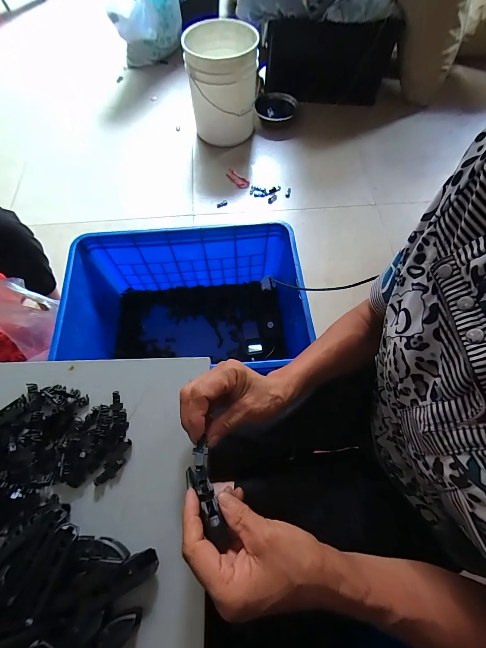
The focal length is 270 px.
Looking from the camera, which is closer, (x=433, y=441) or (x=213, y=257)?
(x=433, y=441)

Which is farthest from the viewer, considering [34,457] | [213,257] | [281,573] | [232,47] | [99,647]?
[232,47]

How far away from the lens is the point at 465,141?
1284 millimetres

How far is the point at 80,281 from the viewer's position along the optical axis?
0.766 m

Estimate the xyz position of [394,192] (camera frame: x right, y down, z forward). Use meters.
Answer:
(0.665, -0.581, 1.202)

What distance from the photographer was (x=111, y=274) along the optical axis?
897 mm

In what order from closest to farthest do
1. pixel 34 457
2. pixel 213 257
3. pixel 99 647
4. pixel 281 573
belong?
pixel 281 573, pixel 99 647, pixel 34 457, pixel 213 257

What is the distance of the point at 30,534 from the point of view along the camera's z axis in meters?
0.259

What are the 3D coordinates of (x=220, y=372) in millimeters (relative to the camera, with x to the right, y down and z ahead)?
(-23, 48, 270)

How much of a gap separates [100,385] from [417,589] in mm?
374

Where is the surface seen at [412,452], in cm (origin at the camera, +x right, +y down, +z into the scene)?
(17.4, 13.2, 28.0)

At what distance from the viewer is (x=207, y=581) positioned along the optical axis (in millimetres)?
198

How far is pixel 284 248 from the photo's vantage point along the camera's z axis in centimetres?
81.1

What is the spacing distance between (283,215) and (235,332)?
1.970ft

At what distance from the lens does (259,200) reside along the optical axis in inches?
48.48

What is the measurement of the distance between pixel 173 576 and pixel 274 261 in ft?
2.595

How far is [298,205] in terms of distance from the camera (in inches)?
47.69

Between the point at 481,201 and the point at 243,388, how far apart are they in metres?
0.247

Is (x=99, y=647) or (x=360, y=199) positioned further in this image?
(x=360, y=199)

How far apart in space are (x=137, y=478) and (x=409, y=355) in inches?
12.31

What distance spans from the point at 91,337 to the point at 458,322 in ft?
2.805

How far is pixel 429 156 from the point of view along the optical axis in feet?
4.077
